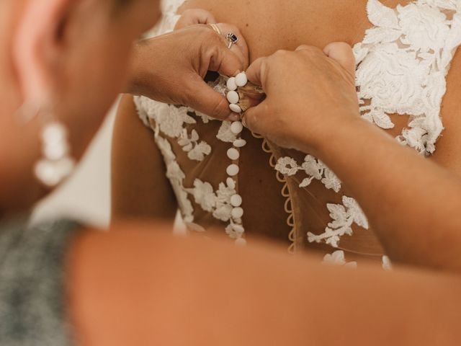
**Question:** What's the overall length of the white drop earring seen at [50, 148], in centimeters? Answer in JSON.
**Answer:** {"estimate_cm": 4.4}

